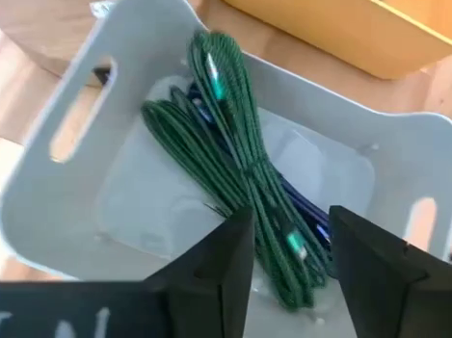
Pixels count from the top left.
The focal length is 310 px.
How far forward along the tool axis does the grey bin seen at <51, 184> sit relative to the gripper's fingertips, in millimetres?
About 44 mm along the axis.
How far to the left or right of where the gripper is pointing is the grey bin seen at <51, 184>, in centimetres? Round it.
Should be 12 cm left.
